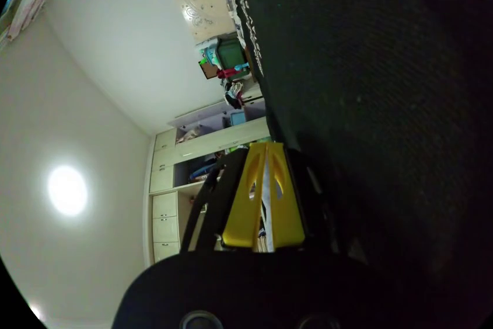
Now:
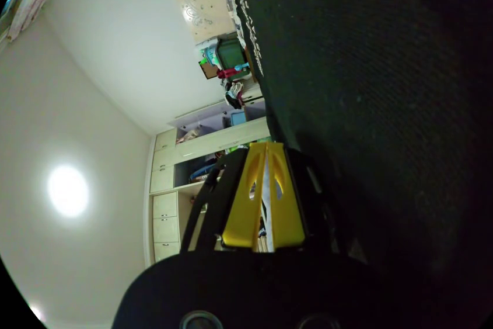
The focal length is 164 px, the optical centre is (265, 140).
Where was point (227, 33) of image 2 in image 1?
[227, 33]
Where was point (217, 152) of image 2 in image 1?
[217, 152]
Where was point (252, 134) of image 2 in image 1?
[252, 134]
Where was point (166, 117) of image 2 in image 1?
[166, 117]
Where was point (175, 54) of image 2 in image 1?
[175, 54]
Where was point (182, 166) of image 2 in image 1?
[181, 166]
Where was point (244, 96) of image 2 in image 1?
[244, 96]
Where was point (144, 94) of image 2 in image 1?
[144, 94]
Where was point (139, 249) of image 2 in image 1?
[139, 249]
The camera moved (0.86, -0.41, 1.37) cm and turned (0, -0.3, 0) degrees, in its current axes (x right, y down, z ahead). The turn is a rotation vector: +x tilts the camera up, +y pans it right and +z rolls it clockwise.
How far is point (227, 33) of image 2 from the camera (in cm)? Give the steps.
Same point in image 1: (227, 33)
Lens distortion: too large to triangulate
Depth ≈ 203.5 cm
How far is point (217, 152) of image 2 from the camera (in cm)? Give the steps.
Same point in image 1: (217, 152)
Lens distortion: small
Without the rotation = (217, 152) rotated by (0, 0.3, 0) degrees = (218, 152)
Disparity in x = 218 − 217 = 1 px, too small to triangulate
Depth ≈ 293.4 cm
